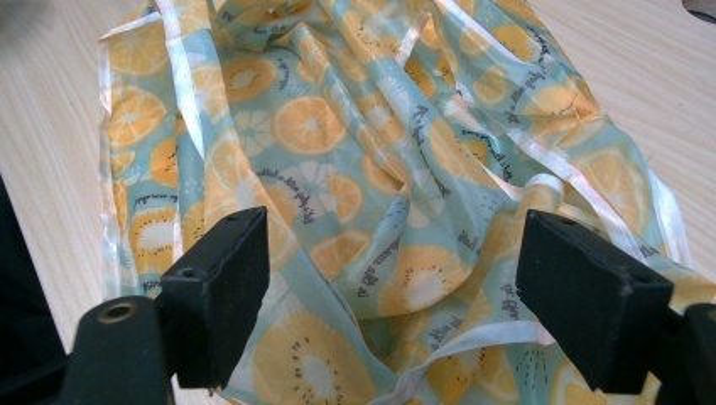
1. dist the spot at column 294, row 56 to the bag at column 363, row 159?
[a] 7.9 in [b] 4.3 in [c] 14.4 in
[b] 4.3 in
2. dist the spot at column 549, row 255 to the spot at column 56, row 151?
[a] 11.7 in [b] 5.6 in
[a] 11.7 in
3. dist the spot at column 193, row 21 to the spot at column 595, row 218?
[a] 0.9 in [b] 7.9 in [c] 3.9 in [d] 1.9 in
[b] 7.9 in
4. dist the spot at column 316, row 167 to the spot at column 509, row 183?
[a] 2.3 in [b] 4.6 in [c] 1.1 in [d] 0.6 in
[b] 4.6 in
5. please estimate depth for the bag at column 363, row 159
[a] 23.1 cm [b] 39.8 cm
[a] 23.1 cm
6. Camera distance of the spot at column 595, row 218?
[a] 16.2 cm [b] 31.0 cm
[a] 16.2 cm
